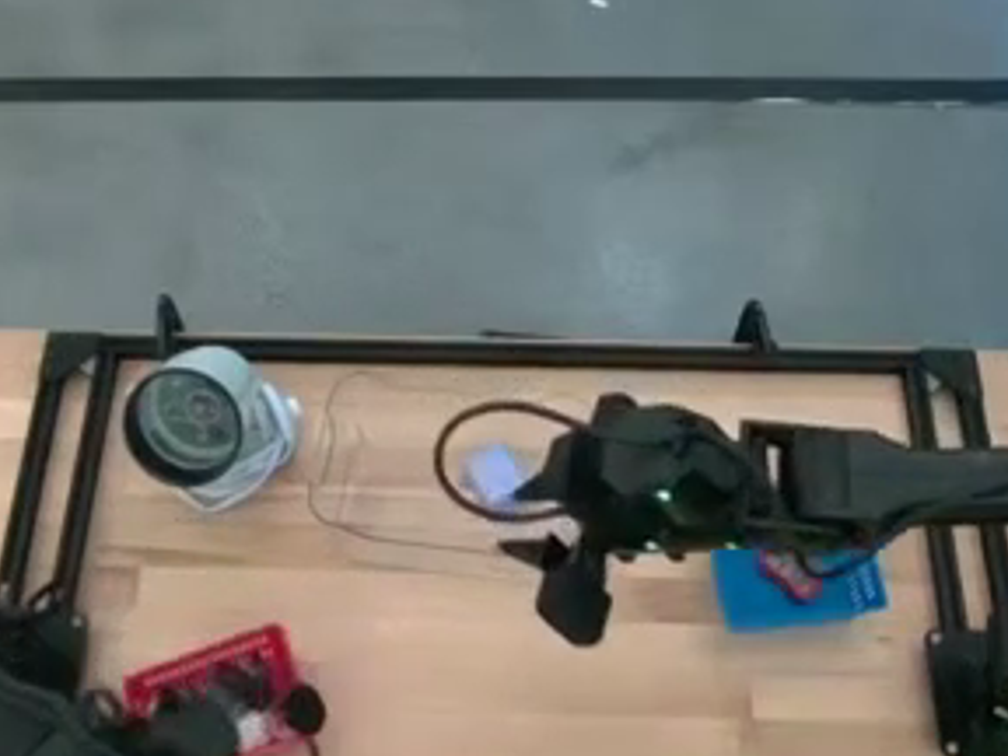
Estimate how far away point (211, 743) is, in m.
0.777
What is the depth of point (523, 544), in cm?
83.2
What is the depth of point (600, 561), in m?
0.797
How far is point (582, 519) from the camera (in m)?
0.739
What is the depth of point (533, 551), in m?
0.818
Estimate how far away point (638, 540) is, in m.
0.773
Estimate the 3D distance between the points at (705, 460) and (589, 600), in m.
0.147
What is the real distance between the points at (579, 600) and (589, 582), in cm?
1.8
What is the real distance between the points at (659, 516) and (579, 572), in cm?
6.7
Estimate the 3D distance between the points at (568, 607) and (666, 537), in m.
0.082
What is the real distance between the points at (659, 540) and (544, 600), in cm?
8.9
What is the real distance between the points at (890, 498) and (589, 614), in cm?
21.3
